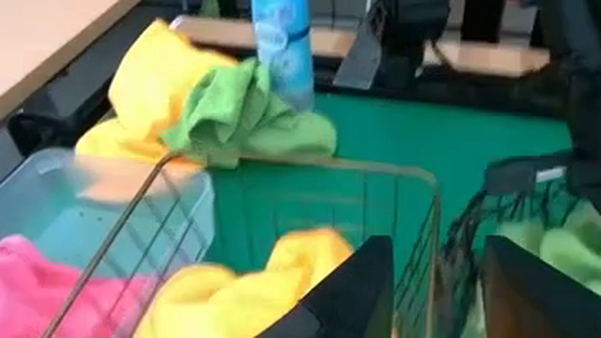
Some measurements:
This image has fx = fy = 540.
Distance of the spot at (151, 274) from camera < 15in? No.
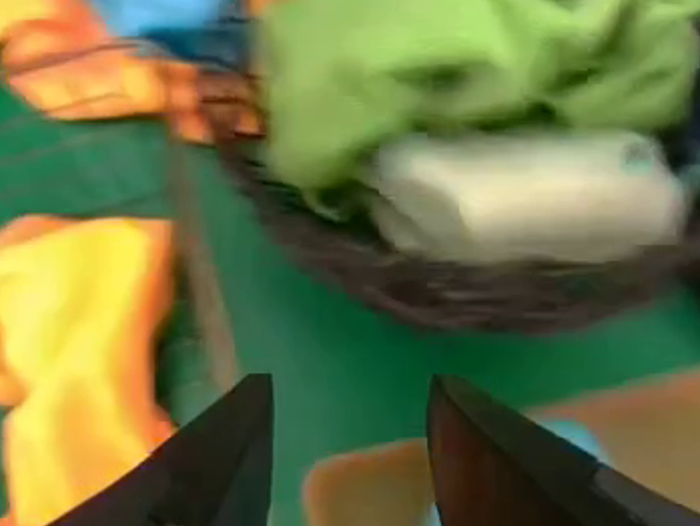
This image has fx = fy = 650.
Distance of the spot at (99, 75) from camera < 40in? Yes.
